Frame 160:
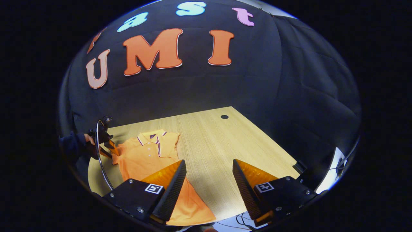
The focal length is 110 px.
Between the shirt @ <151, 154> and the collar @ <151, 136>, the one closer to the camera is the shirt.
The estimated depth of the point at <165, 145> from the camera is 420mm.
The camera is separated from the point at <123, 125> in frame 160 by 608mm.
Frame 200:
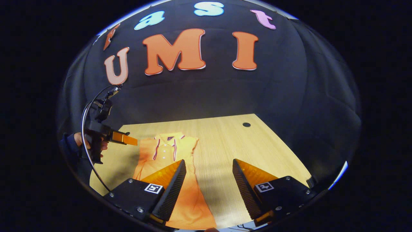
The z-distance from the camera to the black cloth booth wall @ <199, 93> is 594mm.
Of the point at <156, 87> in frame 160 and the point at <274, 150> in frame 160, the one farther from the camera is the point at <156, 87> in frame 160.
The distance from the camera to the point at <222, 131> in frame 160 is 532mm.
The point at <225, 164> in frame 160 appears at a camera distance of 346mm.
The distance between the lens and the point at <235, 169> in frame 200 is 125mm.
